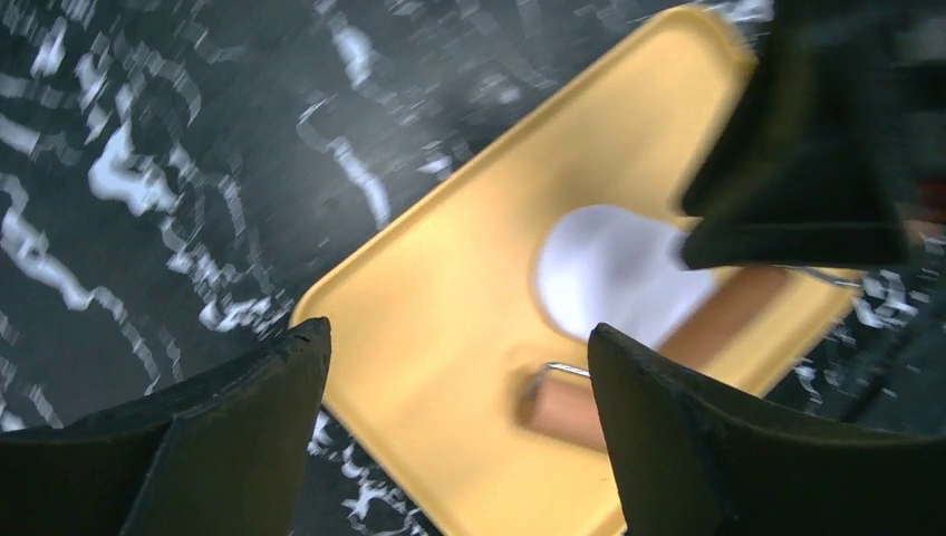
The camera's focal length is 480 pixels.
1. Tell me the sideways offset of the wooden rolling pin relative to the end effector.
right by 2.0 inches
2. Tell me the sideways offset of the yellow tray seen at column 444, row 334 relative to the end effector.
left by 0.3 inches
3. How far ahead of your fingertips is the wooden rolling pin, counting only the way the gripper faces?
0.9 inches
4. What's the along-axis gap between the gripper tips and the yellow tray?
2.4 inches
